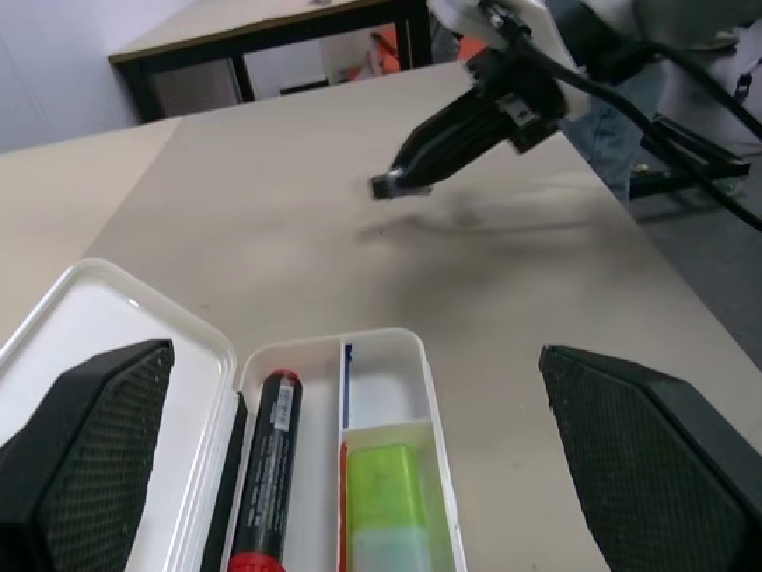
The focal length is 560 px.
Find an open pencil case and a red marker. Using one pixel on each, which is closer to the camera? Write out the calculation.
Open pencil case: at (338, 353), depth ≈ 27.6 cm
Red marker: at (254, 546), depth ≈ 19.1 cm
Comparison: 19.1 < 27.6
Closer to the camera: red marker
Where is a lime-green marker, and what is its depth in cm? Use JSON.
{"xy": [391, 546], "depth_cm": 18.8}
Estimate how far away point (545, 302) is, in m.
0.282
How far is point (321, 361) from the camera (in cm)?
27.9
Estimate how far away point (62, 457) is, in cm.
6.3
